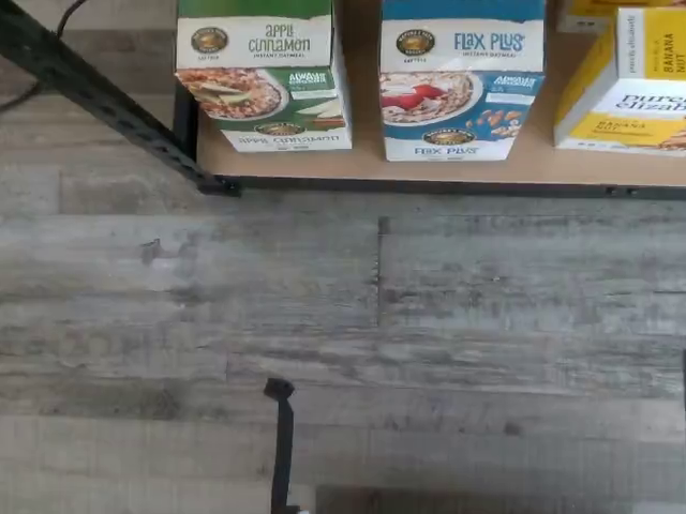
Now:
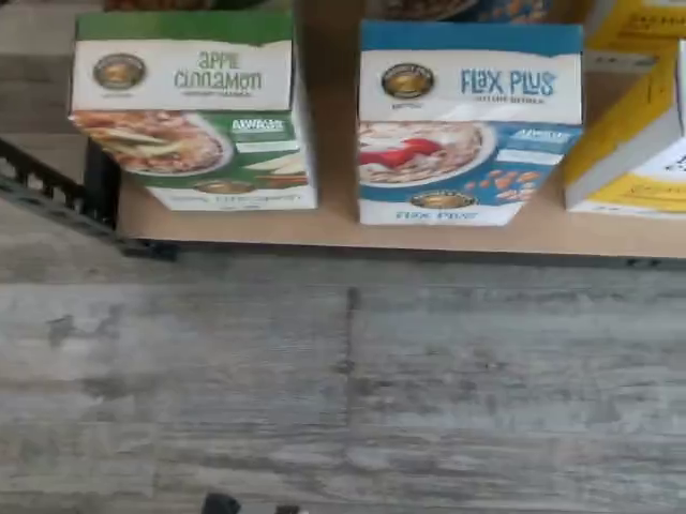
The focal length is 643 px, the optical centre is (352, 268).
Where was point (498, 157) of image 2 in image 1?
[487, 99]
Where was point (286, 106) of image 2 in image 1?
[328, 63]
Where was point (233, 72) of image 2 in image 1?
[289, 39]
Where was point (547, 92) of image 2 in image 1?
[517, 48]
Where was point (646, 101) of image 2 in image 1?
[601, 53]
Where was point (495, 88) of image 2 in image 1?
[479, 46]
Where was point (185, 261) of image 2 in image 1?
[248, 197]
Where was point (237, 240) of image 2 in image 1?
[290, 175]
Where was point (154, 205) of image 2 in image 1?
[225, 147]
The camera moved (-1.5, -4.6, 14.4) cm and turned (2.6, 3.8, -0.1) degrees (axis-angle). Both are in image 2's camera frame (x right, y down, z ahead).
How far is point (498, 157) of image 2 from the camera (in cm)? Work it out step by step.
Same point in image 1: (487, 99)
Lens distortion: small
With the camera's turn undone = (487, 99) rotated by (-2.6, -3.8, 0.1) degrees = (442, 132)
Shift in x = 442 - 498 = -56 px
Pixels from centre = 442 - 352 = 90 px
Depth = (focal length · move right - pixels from centre · move ahead) / shift = (643 · (-1.5) - 90 · 14.4) / (-56) = (-964.5 - 1296) / (-56) = -2260.5 / (-56) = 40.4 cm
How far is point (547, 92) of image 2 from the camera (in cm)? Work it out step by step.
Same point in image 1: (517, 48)
Lens distortion: small
With the camera's turn undone = (517, 48) rotated by (-2.6, -3.8, 0.1) degrees = (471, 83)
Shift in x = 471 - 547 = -76 px
Pixels from centre = 471 - 352 = 119 px
Depth = (focal length · move right - pixels from centre · move ahead) / shift = (643 · (-1.5) - 119 · 14.4) / (-76) = (-964.5 - 1713.6) / (-76) = -2678.1 / (-76) = 35.2 cm
